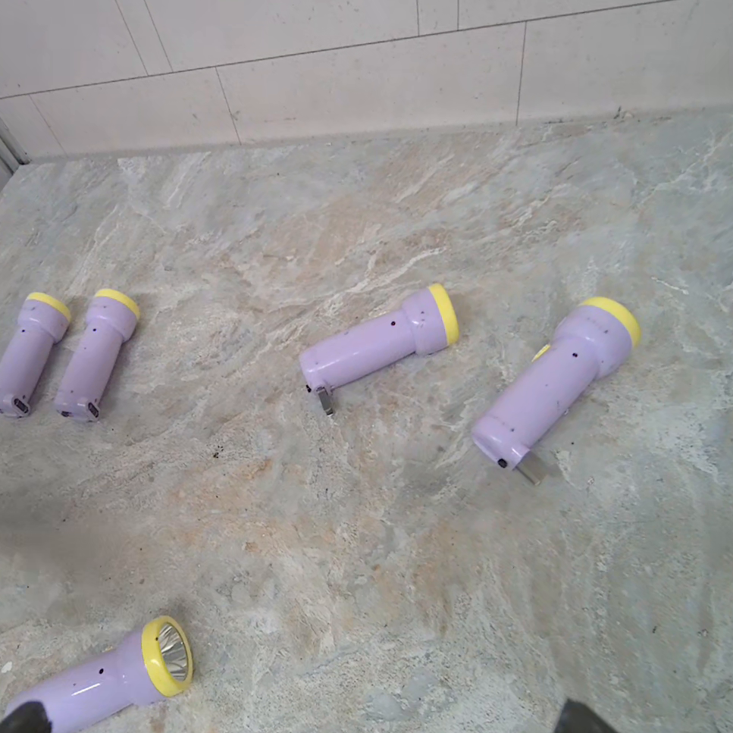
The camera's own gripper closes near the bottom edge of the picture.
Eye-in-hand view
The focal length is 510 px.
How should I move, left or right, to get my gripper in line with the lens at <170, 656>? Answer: left
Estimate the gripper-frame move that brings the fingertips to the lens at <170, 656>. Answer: left by 8.2 cm, then down by 17.9 cm, then forward by 17.3 cm
